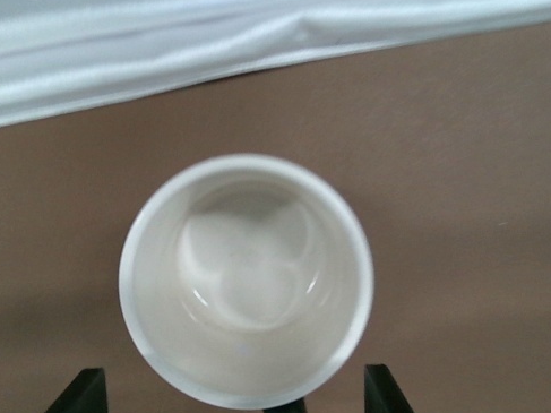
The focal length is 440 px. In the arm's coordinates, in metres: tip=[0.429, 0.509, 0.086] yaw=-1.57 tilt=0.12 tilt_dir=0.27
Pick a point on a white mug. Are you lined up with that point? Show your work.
White mug: at (247, 285)
Where the gripper would land: (250, 321)
Offset right in the picture ≈ -0.001 m
Offset up in the picture ≈ 0.020 m
Picture right, in the arm's axes = (cos(yaw), sin(yaw)) = (cos(-1.57), sin(-1.57)) = (0.001, -1.000)
Picture up, in the arm's axes = (-sin(yaw), cos(yaw)) = (1.000, 0.001)
Move = offset right × picture right + offset up × picture up = -0.001 × (0.001, -1.000) + 0.020 × (1.000, 0.001) = (0.020, 0.001) m
Goal = tip + move = (0.429, 0.509) + (0.020, 0.001) = (0.449, 0.510) m
Length of the move = √(0.020² + 0.001²) = 0.02002 m
Lined up (within 0.02 m)? 0.02002 ≥ 0.02, so no
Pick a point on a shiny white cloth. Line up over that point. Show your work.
Shiny white cloth: at (20, 31)
Where the gripper would land: (250, 321)
Offset right in the picture ≈ -0.118 m
Offset up in the picture ≈ 0.158 m
Picture right, in the arm's axes = (cos(yaw), sin(yaw)) = (cos(-1.57), sin(-1.57)) = (0.001, -1.000)
Picture up, in the arm's axes = (-sin(yaw), cos(yaw)) = (1.000, 0.001)
Move = offset right × picture right + offset up × picture up = -0.118 × (0.001, -1.000) + 0.158 × (1.000, 0.001) = (0.158, 0.118) m
Goal = tip + move = (0.429, 0.509) + (0.158, 0.118) = (0.587, 0.627) m
Length of the move = √(0.158² + 0.118²) = 0.197 m
Lined up to begin with (within 0.02 m)? 0.197 ≥ 0.02, so no
